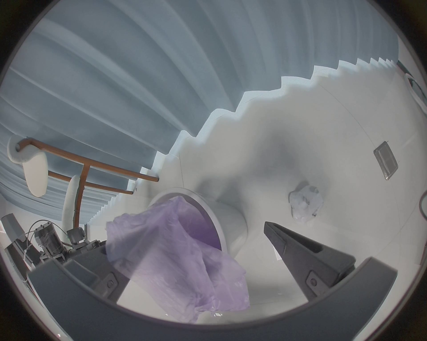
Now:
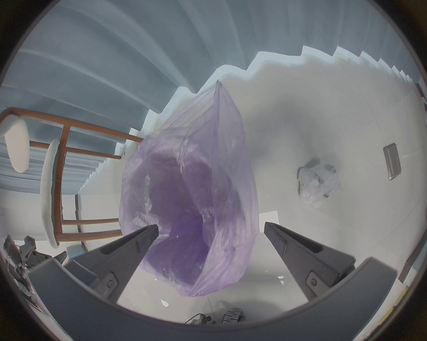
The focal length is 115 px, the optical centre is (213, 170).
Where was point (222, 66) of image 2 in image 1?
[215, 110]
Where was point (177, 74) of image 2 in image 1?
[178, 122]
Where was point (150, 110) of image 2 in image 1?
[158, 152]
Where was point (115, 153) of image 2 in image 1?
[128, 189]
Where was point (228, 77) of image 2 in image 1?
[221, 119]
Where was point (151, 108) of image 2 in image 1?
[158, 150]
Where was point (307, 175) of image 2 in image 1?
[296, 198]
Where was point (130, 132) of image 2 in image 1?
[141, 171]
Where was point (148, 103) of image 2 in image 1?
[156, 146]
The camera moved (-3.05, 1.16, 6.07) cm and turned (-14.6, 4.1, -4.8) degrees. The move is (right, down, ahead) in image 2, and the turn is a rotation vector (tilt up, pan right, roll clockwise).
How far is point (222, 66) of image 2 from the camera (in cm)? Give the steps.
Same point in image 1: (215, 110)
Lens distortion: too large to triangulate
Depth by eye ≈ 37.9 cm
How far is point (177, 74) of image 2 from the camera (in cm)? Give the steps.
Same point in image 1: (178, 122)
Lens distortion: too large to triangulate
Depth by eye ≈ 31.0 cm
